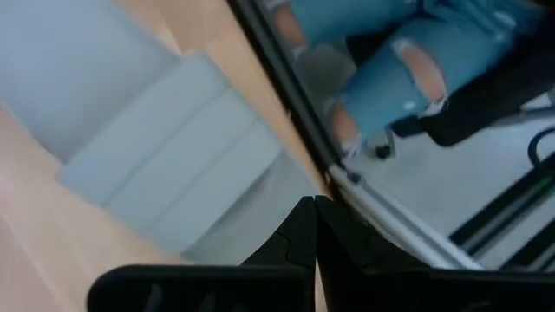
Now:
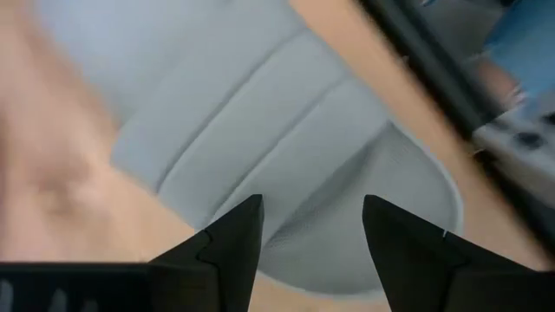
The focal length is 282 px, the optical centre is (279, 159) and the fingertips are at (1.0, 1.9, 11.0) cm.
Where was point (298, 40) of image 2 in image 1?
[225, 95]
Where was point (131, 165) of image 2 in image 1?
[78, 189]
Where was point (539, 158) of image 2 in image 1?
[359, 189]
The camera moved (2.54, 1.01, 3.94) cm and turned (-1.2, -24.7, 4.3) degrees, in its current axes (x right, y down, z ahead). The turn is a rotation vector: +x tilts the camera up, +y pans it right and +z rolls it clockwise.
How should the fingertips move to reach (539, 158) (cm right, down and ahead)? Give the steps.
Match in image 1: (359, 189)
Lens distortion: small
Without the rotation = (359, 189) rotated by (1.2, 24.7, -4.3) degrees = (522, 177)
Disparity in y = 177 - 158 = 19 px
Pixels from centre = 177 - 159 = 18 px
Depth = (focal length * move down - pixels from centre * move ahead) / disparity = (282 * 1.01 - 18 * 3.94) / 19 = (284.82 - 70.92) / 19 = 213.9 / 19 = 11.3 cm
Right of the camera ≈ 10.6 cm
Down from the camera ≈ -0.1 cm
From the fingertips = (right, down, depth) - fingertips = (10.6, -0.1, 11.3) - (1.0, 1.9, 11.0) = (9.6, -2.0, 0.3) cm
Between the fingers? no
